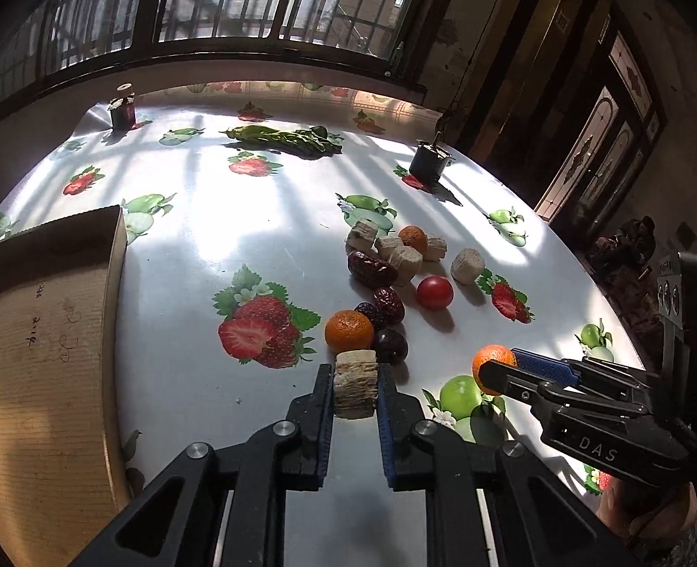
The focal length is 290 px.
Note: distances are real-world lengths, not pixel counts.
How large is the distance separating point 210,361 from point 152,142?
0.42 meters

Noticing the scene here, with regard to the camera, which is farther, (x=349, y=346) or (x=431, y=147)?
(x=431, y=147)

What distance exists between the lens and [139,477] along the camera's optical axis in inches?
3.98

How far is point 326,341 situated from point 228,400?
0.08 metres

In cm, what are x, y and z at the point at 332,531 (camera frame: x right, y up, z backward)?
(-1.0, -13.6, -11.4)

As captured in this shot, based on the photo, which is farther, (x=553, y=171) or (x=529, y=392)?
(x=553, y=171)

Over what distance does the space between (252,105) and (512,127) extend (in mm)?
1205

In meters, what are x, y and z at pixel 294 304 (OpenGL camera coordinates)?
(-0.041, -0.016, -0.217)

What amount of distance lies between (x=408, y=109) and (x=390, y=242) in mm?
545

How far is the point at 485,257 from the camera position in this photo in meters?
0.34

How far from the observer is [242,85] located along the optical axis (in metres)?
0.50

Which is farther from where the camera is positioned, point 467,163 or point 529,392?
point 467,163

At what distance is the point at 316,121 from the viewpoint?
1.839 feet

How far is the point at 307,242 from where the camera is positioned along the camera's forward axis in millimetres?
270

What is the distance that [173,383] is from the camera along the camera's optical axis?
14.9 cm

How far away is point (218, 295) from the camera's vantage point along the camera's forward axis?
203 millimetres

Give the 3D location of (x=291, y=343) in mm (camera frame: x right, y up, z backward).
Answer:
(-40, -41, -194)

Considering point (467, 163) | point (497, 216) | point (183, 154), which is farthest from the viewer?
point (467, 163)

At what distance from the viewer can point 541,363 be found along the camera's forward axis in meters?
0.17

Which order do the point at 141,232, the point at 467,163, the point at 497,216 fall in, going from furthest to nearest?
1. the point at 467,163
2. the point at 497,216
3. the point at 141,232

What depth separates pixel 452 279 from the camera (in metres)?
0.29

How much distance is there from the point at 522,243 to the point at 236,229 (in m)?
0.42

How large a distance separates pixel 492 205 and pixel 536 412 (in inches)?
17.48
